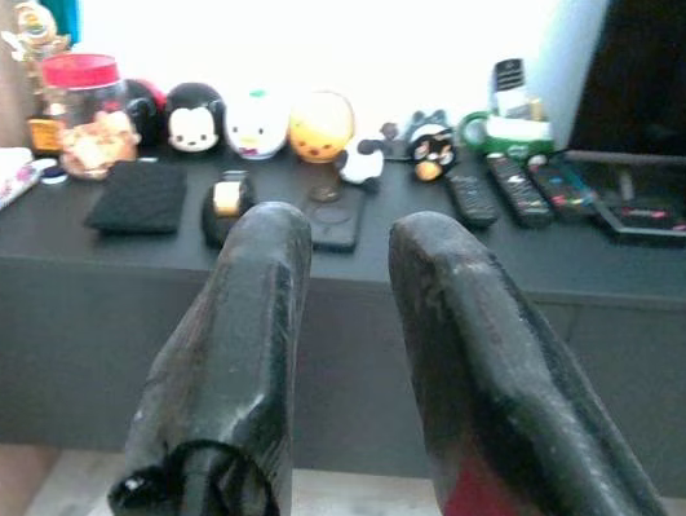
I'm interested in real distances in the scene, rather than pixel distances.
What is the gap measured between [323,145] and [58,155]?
0.404 m

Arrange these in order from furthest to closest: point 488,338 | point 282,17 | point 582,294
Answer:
point 282,17
point 582,294
point 488,338

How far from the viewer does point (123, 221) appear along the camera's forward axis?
589mm

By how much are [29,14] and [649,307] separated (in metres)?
0.865

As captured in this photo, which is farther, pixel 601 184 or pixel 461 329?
pixel 601 184

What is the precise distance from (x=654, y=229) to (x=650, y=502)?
0.677 meters

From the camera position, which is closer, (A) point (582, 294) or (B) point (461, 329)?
(B) point (461, 329)

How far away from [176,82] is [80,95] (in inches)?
8.45

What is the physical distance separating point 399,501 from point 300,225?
3.147ft

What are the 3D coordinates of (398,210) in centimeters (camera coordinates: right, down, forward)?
(7.1, -6.4, 68.3)

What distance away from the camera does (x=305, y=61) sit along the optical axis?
0.818 metres

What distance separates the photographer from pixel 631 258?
61.4 cm

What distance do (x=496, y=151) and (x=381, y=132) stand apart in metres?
0.184

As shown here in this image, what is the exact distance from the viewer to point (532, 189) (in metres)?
0.712

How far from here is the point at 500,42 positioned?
2.608ft

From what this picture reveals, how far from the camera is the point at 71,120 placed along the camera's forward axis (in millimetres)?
675

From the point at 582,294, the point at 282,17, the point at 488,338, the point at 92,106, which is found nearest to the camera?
the point at 488,338

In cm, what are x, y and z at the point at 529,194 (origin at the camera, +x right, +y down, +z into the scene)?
(24.9, -8.6, 70.0)

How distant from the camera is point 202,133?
772mm

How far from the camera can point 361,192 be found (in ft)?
2.319

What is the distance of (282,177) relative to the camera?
0.746m

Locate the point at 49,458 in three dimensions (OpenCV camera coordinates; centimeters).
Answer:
(-52.3, 35.6, 91.6)
